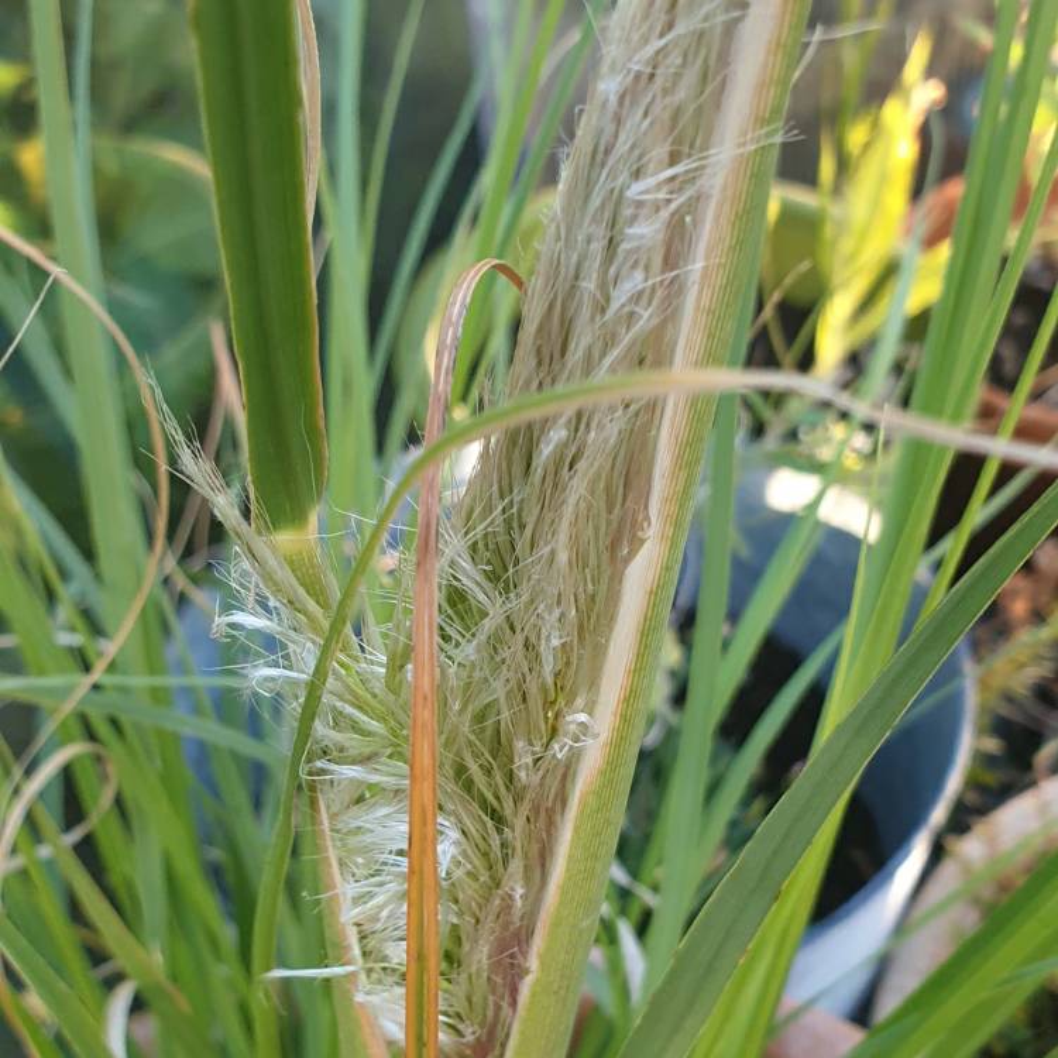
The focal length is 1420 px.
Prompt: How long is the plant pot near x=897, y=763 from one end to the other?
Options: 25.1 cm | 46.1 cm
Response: 25.1 cm

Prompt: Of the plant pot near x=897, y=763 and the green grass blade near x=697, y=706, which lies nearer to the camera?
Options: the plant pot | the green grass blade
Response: the green grass blade

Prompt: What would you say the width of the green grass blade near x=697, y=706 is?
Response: 1.1 cm

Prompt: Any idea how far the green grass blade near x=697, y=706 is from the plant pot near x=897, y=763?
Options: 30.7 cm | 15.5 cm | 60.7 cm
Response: 30.7 cm

